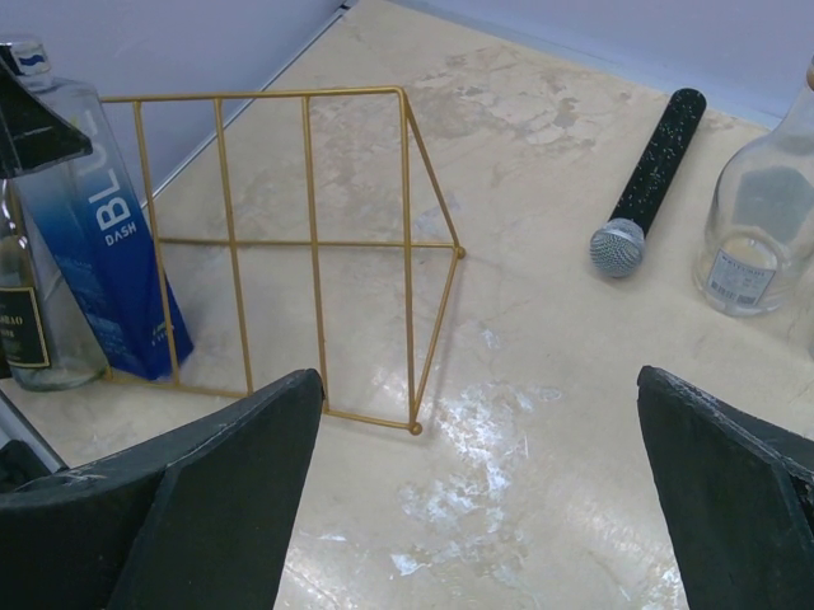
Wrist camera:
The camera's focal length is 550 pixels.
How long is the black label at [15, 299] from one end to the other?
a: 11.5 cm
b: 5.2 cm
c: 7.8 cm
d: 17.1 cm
c
